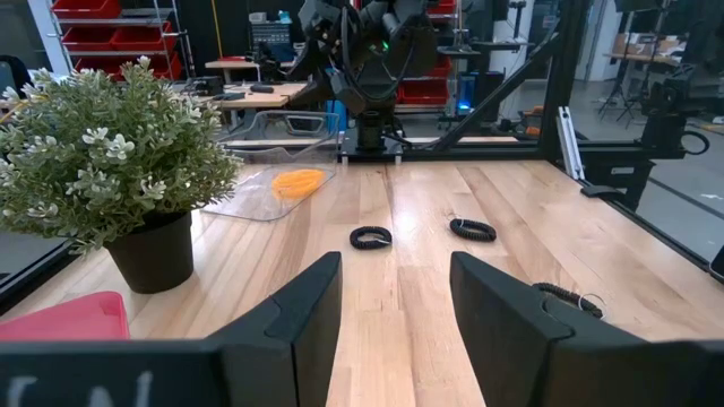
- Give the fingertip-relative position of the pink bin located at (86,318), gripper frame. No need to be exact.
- left: 221 mm; down: 117 mm; forward: 131 mm
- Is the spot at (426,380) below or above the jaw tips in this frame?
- below
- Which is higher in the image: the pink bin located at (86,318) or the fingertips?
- the fingertips
